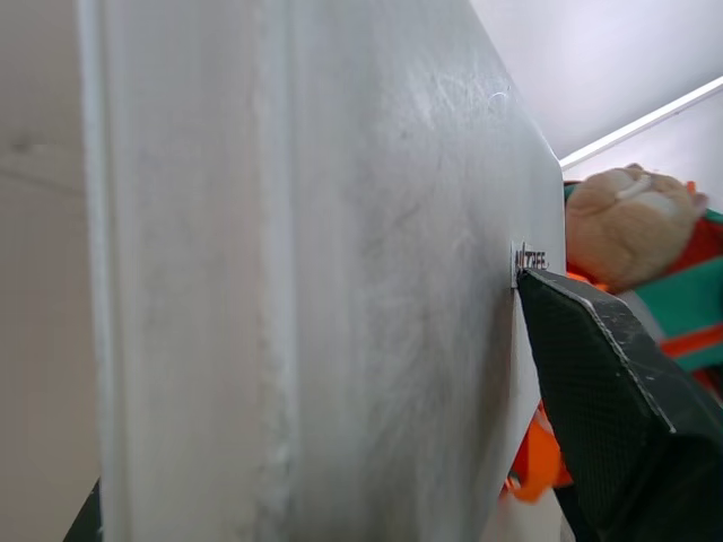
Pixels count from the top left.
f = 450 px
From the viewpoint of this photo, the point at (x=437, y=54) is 7.5 cm away.
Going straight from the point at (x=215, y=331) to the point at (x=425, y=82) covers 5.0 cm.
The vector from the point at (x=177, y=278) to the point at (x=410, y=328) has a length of 3.1 cm.
